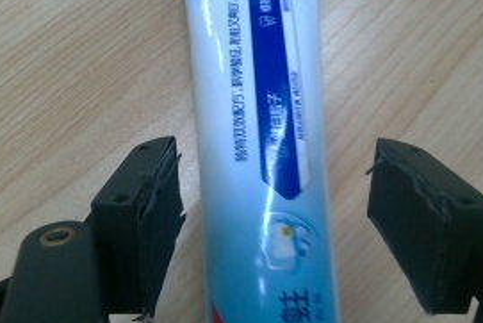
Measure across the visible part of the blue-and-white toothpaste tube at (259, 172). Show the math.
Physical size: about 3.5 cm
Opposite edges: (202, 176), (325, 168)
Size in the image = sqrt((325 - 202)^2 + (176 - 168)^2) = 123 px
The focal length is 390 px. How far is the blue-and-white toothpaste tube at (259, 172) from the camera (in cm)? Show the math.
Depth = focal length * physical size / size in the image = 390 * 3.5 / 123 = 11.1 cm
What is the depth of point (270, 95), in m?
0.12
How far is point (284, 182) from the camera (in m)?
0.11
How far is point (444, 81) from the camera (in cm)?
15.4
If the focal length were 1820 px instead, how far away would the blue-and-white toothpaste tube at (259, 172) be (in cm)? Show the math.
Depth = focal length * physical size / size in the image = 1820 * 3.5 / 123 = 51.8 cm
